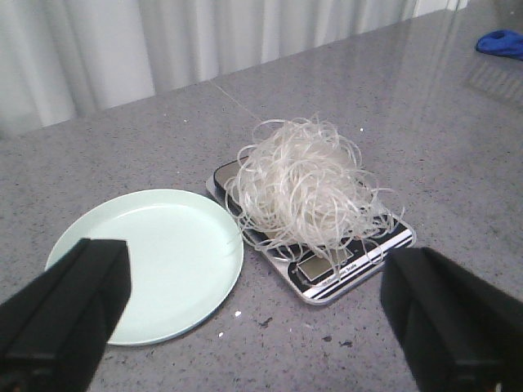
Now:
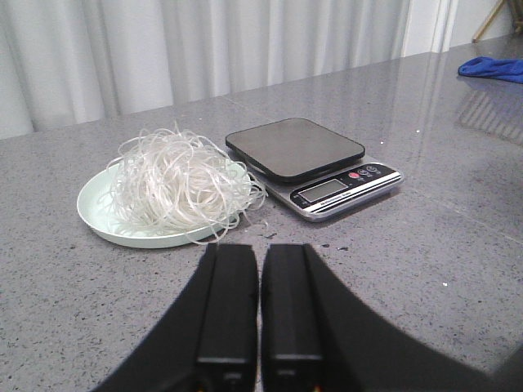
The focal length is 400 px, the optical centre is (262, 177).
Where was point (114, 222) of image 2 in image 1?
hidden
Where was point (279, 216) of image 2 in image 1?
[274, 289]
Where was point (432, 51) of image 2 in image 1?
[448, 8]
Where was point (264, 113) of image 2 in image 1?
[258, 110]
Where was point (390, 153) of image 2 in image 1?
[398, 183]
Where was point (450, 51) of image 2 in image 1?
[468, 7]
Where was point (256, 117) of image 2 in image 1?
[249, 117]
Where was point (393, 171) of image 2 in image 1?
[404, 227]
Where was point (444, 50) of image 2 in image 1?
[461, 6]
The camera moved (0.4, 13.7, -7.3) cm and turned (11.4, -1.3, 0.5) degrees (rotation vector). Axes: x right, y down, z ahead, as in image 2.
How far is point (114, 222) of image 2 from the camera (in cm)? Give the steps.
In image 1: hidden, so can't triangulate
Depth by eye ~ 41.3 cm
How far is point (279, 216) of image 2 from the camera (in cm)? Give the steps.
In image 1: (274, 289)
Lens distortion: small
With the camera's turn undone = (274, 289) rotated by (-11.4, 1.3, -0.5) degrees = (286, 381)
Parallax in y = 381 - 216 = 165 px
Pixels from centre = 381 - 177 = 204 px
Depth = (focal length * move down - pixels from centre * move ahead) / parallax = (400 * 13.7 - 204 * (-7.3)) / 165 = (5480 - (-1489.2)) / 165 = 6969.2 / 165 = 42.2 cm
